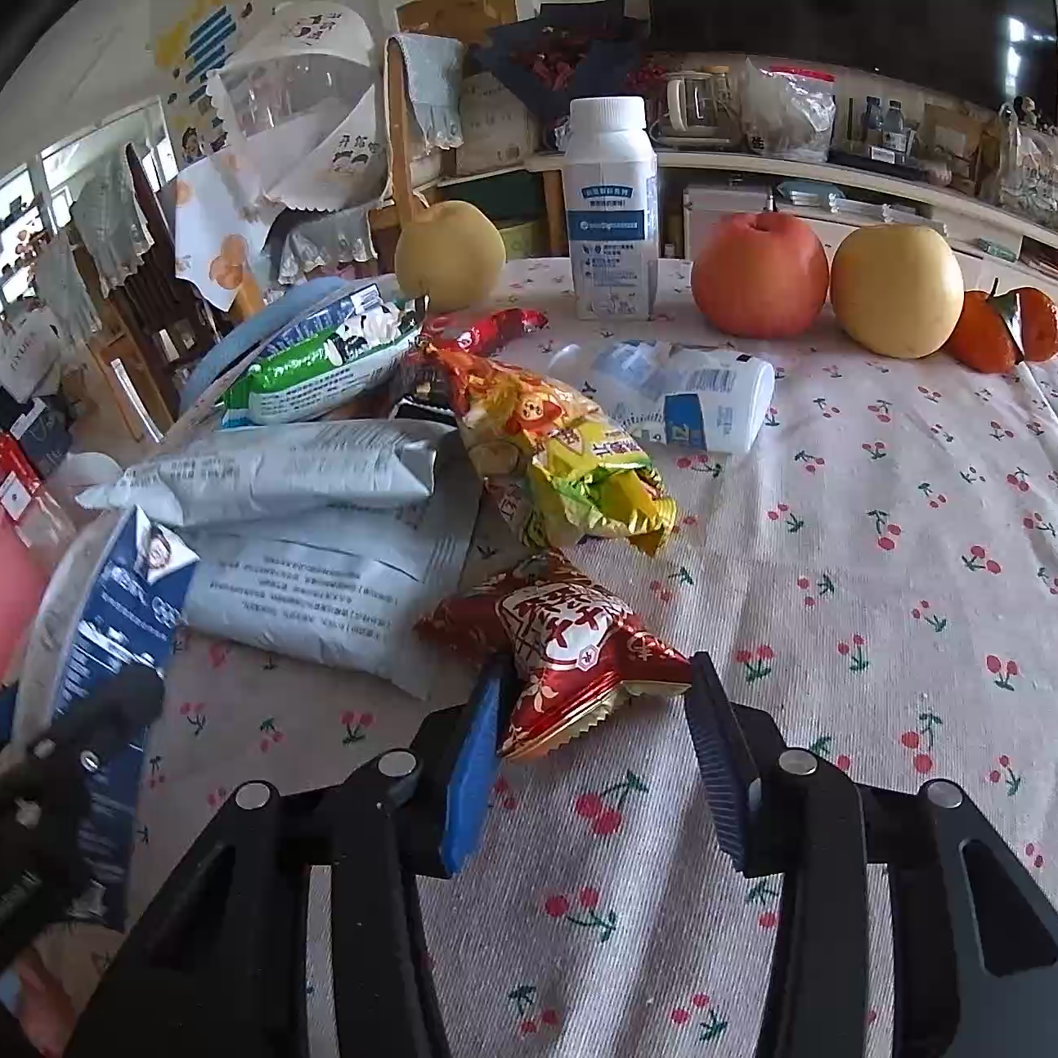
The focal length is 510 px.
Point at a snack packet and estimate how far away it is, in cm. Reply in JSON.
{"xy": [562, 470], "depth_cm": 13.0}
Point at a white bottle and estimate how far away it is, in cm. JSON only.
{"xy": [611, 204], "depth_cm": 22.1}
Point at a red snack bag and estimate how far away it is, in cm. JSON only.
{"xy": [580, 647], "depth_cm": 10.7}
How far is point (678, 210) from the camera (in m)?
1.068
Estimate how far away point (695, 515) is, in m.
0.171
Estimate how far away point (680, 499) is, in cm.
17.6
